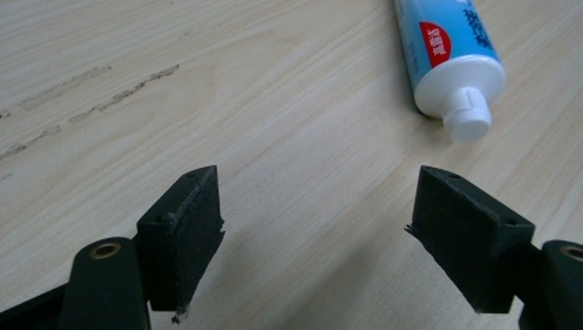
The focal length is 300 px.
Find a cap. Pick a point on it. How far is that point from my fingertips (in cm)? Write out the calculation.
Where the fingertips would meet: at (317, 185), depth ≈ 11.4 cm
Cap: at (466, 114), depth ≈ 12.1 cm
Ahead = object depth - fingertip depth = 12.1 - 11.4 = 0.7 cm
Right of the fingertips ≈ 6.2 cm
Down from the fingertips ≈ -2.8 cm
Total distance = sqrt(ahead^2 + right^2 + down^2) = sqrt(0.7^2 + 6.2^2 + (-2.8)^2) = 6.8 cm
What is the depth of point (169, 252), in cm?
6.6
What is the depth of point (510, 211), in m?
0.070
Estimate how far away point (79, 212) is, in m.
0.120
